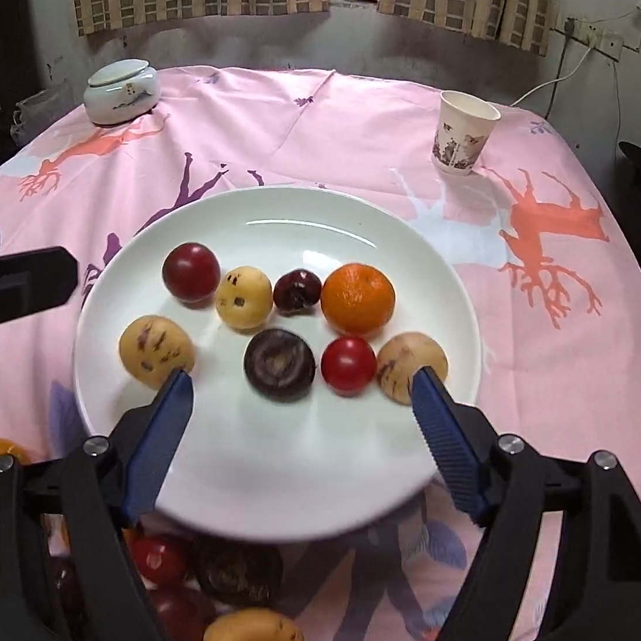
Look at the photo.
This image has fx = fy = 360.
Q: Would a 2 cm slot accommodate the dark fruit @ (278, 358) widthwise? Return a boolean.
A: false
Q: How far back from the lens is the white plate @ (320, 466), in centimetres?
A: 17.6
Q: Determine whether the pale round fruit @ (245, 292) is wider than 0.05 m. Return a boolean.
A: false
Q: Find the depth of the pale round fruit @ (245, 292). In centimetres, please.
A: 21.3
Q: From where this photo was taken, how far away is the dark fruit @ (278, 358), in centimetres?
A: 19.8
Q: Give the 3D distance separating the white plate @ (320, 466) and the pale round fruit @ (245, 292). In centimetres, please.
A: 11.0
